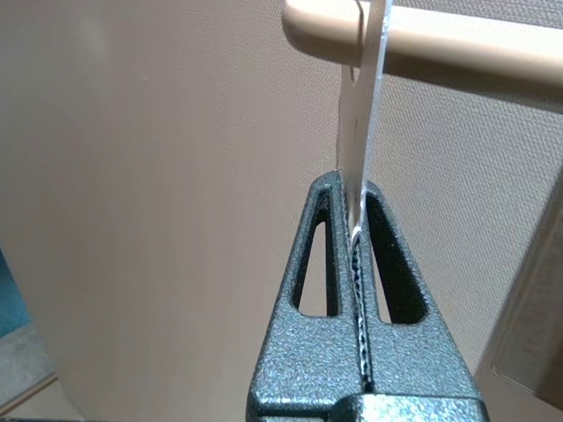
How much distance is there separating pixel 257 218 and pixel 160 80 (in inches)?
4.41

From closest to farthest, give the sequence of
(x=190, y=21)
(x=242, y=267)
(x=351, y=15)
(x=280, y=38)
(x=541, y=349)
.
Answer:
(x=351, y=15) → (x=541, y=349) → (x=280, y=38) → (x=190, y=21) → (x=242, y=267)

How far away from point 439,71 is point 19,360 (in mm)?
1350

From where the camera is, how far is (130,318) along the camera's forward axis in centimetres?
54.1

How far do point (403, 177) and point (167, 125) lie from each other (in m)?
0.183

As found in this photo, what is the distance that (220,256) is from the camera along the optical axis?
33.9 cm

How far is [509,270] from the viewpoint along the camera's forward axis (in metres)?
0.182

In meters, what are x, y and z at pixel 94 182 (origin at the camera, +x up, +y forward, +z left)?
(0.028, 0.443, 0.185)

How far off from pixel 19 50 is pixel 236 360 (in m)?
0.360

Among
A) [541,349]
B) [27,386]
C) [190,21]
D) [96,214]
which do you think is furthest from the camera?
[27,386]

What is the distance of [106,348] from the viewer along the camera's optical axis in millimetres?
666

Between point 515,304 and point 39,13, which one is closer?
point 515,304

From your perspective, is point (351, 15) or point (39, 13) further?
point (39, 13)

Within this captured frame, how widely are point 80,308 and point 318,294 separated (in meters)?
0.521

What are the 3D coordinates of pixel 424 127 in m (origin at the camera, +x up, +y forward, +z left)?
(0.035, 0.182, -0.060)

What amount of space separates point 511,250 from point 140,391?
0.599 m

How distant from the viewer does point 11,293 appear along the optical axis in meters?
1.377

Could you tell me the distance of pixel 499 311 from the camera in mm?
194

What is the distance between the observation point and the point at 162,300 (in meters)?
0.451

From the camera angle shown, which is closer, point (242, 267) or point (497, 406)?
point (497, 406)

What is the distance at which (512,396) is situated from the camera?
0.676 feet

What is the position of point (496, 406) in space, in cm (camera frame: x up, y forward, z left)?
(-9.9, 21.6, -10.8)

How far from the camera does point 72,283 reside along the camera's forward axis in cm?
64.2
